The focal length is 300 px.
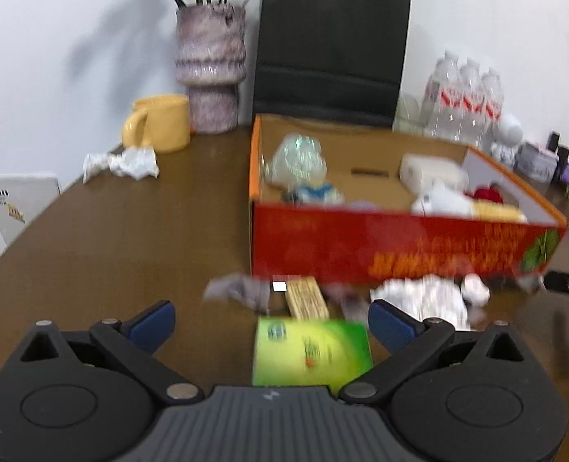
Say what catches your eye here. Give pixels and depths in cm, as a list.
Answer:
- iridescent ball (300, 155): 32.4 cm
- black paper bag (331, 45): 43.5 cm
- yellow mug (160, 126): 41.2 cm
- red cardboard box (396, 244): 20.6 cm
- green packet (311, 352): 15.5 cm
- tan block (307, 297): 19.6 cm

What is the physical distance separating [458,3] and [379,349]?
0.708 metres

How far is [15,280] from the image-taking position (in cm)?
18.9

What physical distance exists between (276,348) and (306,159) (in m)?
0.223

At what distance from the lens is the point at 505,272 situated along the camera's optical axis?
240 mm

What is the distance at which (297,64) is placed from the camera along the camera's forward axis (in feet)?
1.488

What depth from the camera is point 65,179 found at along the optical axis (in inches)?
26.90

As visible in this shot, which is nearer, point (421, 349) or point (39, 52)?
point (421, 349)

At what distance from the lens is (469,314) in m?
0.206

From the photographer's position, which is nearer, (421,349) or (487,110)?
(421,349)

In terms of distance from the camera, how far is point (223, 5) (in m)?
0.387

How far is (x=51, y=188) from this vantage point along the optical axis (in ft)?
2.264

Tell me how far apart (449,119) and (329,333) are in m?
0.591

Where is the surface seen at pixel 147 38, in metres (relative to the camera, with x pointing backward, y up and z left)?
(-0.505, 0.413, 0.289)

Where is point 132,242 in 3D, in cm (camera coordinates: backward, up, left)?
(-25.3, -1.0, 13.9)

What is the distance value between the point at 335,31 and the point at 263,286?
43.8 centimetres

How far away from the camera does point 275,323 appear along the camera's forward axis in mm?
171
